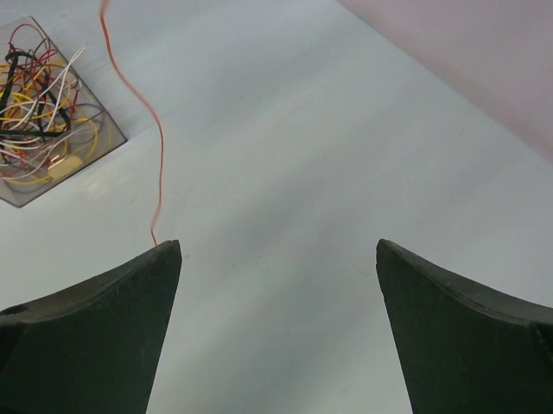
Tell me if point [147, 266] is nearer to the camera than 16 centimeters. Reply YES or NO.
YES
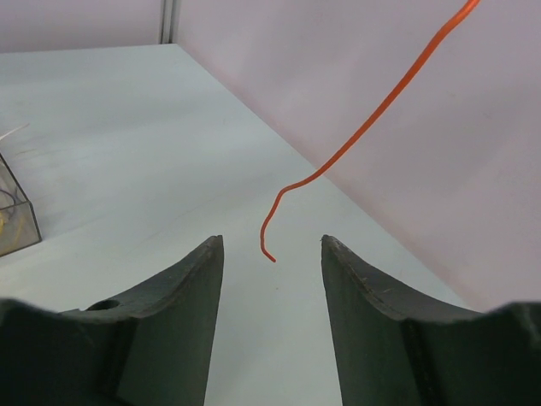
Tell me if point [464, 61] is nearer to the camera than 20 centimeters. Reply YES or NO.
NO
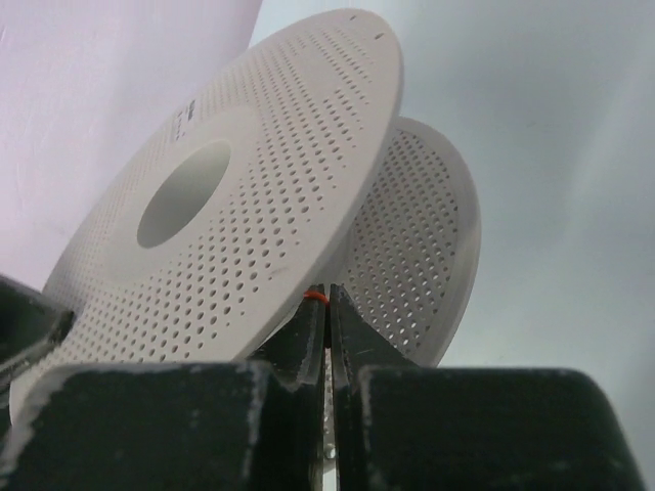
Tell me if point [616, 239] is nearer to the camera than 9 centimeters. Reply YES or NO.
NO
